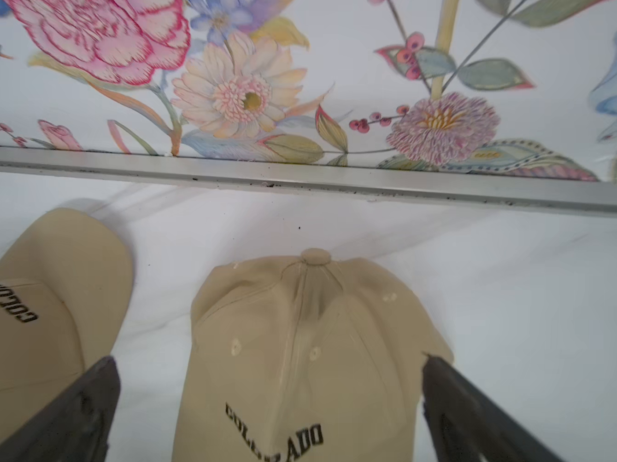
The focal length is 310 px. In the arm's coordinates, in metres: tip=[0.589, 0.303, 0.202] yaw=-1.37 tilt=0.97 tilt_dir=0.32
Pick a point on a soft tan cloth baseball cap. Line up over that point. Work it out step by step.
Soft tan cloth baseball cap: at (314, 334)
Spot straight below the gripper: (296, 380)
Gap right in the image ≈ 0.011 m
Gap up in the image ≈ 0.020 m
Image right, in the arm's axes = (cos(yaw), sin(yaw)) = (cos(-1.37), sin(-1.37)) = (0.199, -0.980)
Image up, in the arm's axes = (-sin(yaw), cos(yaw)) = (0.980, 0.199)
Move = gap right * image right + gap up * image up = 0.011 * (0.199, -0.980) + 0.020 * (0.980, 0.199) = (0.022, -0.007) m
Target = tip + move = (0.589, 0.303) + (0.022, -0.007) = (0.611, 0.296) m
Distance to move = sqrt(0.022^2 + (-0.007)^2) = 0.023 m
Already lined up (within 0.02 m)? 0.023 >= 0.02, so no
